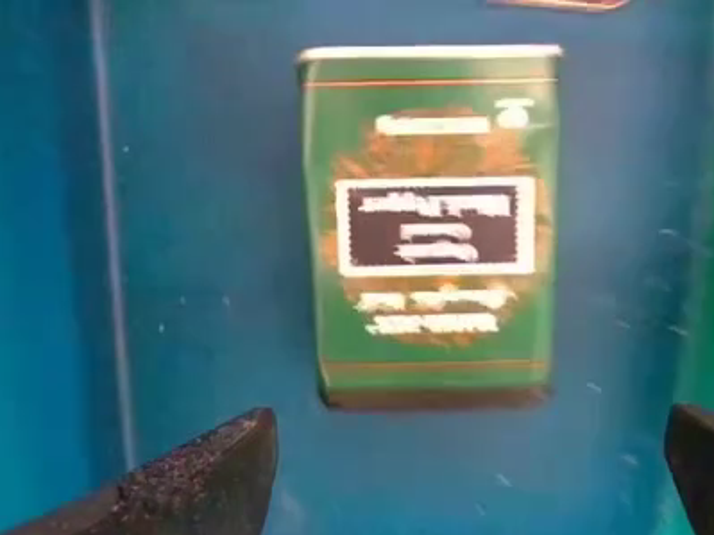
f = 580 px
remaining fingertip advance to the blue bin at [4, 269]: 4.2 cm
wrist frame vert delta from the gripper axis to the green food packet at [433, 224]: 3.2 cm up
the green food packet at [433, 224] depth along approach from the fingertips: 3.9 cm
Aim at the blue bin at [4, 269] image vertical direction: up
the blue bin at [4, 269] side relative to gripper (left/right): left
